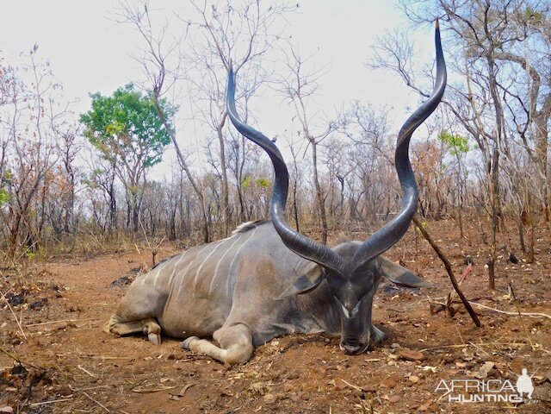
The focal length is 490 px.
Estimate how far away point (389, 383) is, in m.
2.600
